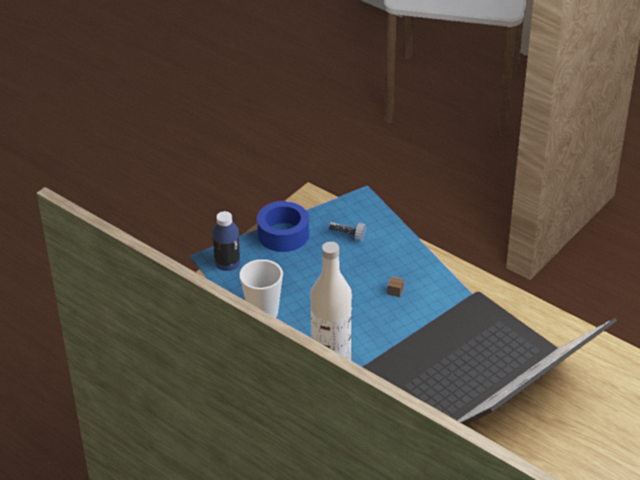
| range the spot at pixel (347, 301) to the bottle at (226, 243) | 0.39 metres |
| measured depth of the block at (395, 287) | 2.95 metres |
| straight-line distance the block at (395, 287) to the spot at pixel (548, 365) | 0.46 metres |
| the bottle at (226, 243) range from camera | 2.98 metres |
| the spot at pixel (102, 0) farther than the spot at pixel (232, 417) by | 2.93 metres |
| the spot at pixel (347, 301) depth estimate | 2.70 metres |
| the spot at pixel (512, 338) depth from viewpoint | 2.86 metres |
